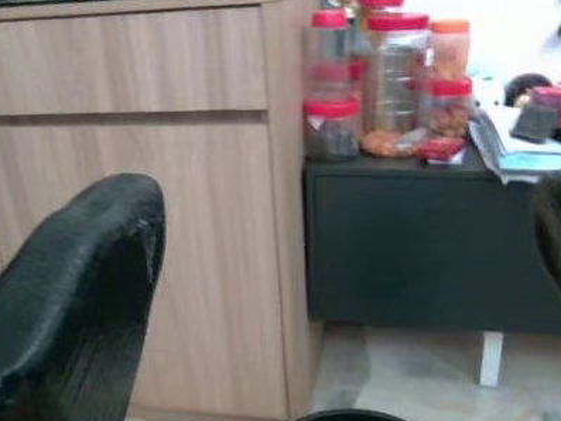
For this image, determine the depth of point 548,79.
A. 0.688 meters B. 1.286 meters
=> B
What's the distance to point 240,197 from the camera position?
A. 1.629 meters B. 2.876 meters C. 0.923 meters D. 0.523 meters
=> C
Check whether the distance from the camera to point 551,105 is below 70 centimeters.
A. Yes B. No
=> B
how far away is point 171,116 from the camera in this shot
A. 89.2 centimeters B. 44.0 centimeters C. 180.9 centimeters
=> A
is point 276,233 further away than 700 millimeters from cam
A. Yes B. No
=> A
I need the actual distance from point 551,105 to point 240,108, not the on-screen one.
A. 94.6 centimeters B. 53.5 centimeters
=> B
